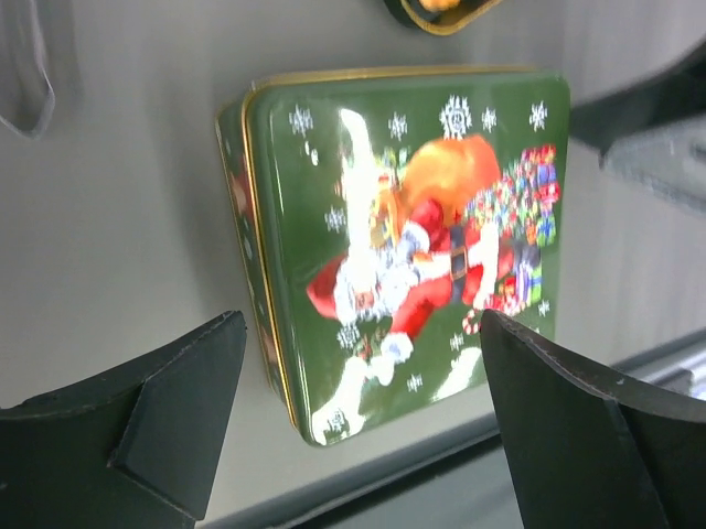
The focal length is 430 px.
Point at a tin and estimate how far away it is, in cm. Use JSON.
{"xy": [395, 192], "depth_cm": 19.1}
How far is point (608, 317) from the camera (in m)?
0.43
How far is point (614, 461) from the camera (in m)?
0.07
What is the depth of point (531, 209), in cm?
23.3
